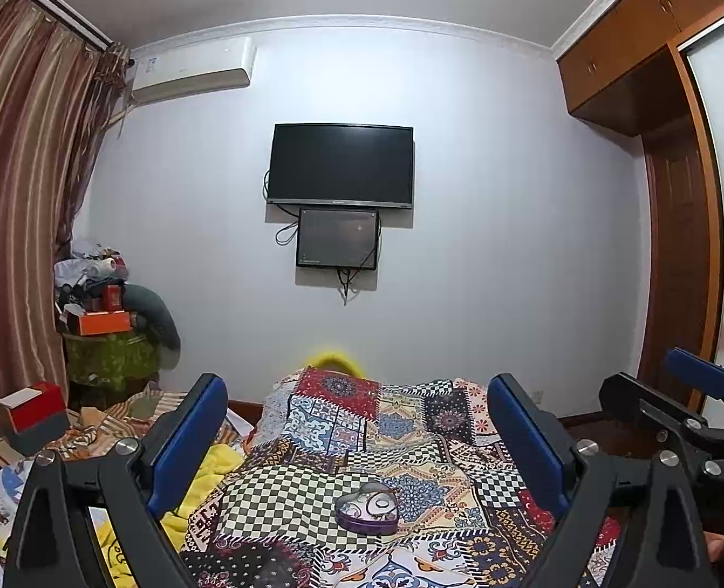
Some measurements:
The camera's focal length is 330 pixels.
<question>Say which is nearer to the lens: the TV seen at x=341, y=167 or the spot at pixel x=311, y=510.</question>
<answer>The spot at pixel x=311, y=510</answer>
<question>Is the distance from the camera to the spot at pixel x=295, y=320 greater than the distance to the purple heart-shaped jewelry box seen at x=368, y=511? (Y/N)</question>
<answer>Y</answer>
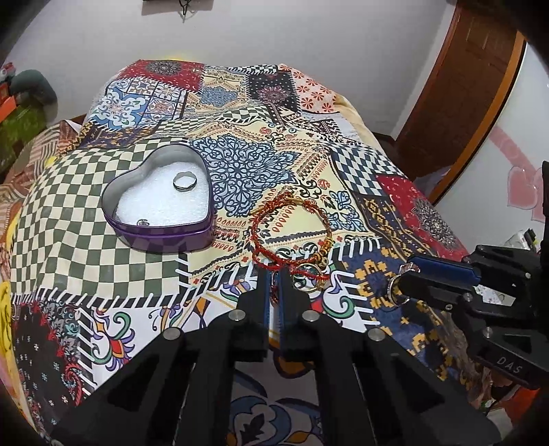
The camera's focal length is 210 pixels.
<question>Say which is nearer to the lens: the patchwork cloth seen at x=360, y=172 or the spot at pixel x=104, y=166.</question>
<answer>The spot at pixel x=104, y=166</answer>
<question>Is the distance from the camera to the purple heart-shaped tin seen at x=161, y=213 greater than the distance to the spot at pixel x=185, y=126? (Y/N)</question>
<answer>N</answer>
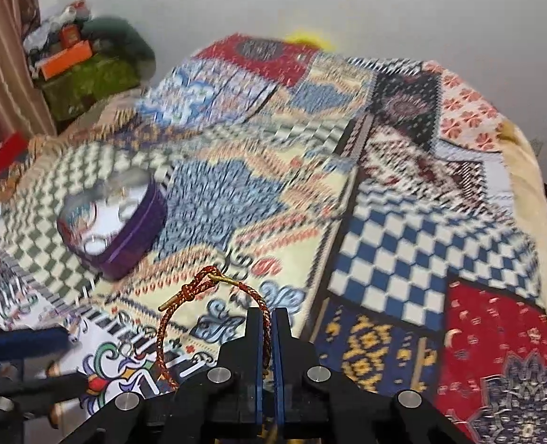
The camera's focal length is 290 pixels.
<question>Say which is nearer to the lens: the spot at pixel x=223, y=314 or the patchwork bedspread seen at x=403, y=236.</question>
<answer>The spot at pixel x=223, y=314</answer>
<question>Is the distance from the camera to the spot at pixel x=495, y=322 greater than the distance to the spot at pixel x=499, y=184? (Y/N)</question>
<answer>N</answer>
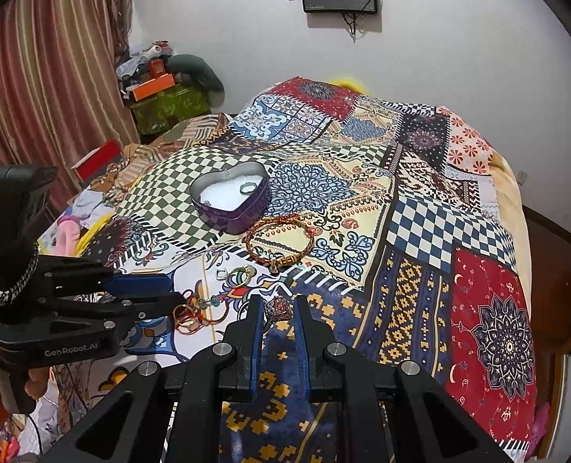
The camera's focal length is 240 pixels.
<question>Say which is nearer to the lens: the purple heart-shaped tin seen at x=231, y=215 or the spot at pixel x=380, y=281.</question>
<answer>The spot at pixel x=380, y=281</answer>
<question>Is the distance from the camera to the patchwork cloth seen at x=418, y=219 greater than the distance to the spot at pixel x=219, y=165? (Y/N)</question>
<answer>N</answer>
